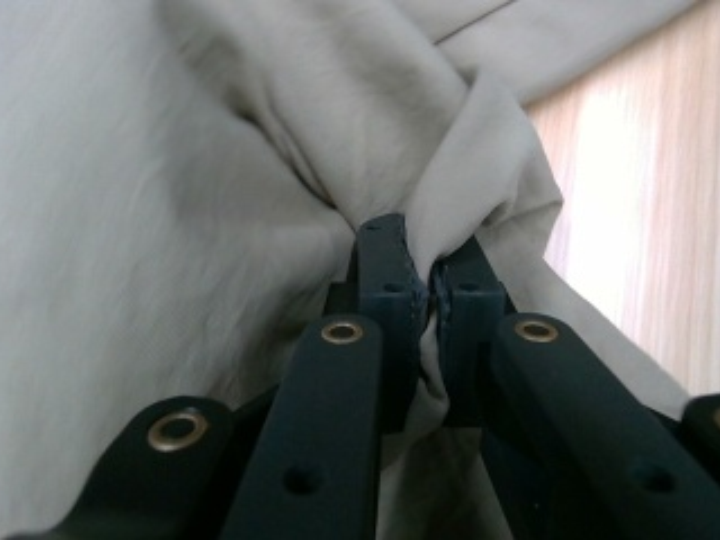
| pixel 325,264 depth from viewpoint | 11.7 centimetres. |
| distance pixel 86,451 to the beige garment at pixel 442,169 | 10.0 centimetres. |
| d(pixel 534,250, pixel 325,264) | 4.8 centimetres. |
| farther object (pixel 232,55 | the beige garment at pixel 442,169) | Pixel 232,55. |
| pixel 298,145 to pixel 138,223 straight line | 4.3 centimetres. |
| camera range to pixel 298,145 | 12.2 centimetres. |
| sensor-to-pixel 138,223 distance | 11.8 centimetres. |
| pixel 421,23 depth (from camera) | 11.9 centimetres. |
